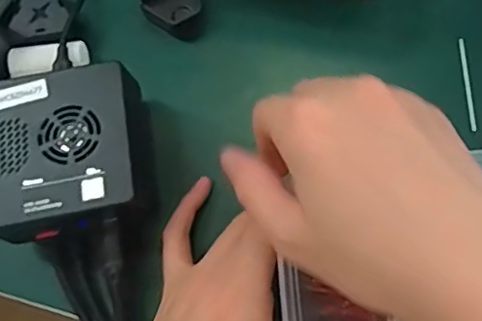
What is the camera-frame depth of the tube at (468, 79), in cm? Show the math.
Edges: (460, 38), (474, 133)
Actual span across the line of sight ≈ 5.8 cm
Span in pixels = √((474 − 460)² + (133 − 38)²) = 96 px
Focal length ≈ 560 px
Distance = focal length × actual span ÷ span in pixels = 560 × 5.8 ÷ 96 = 33.8 cm
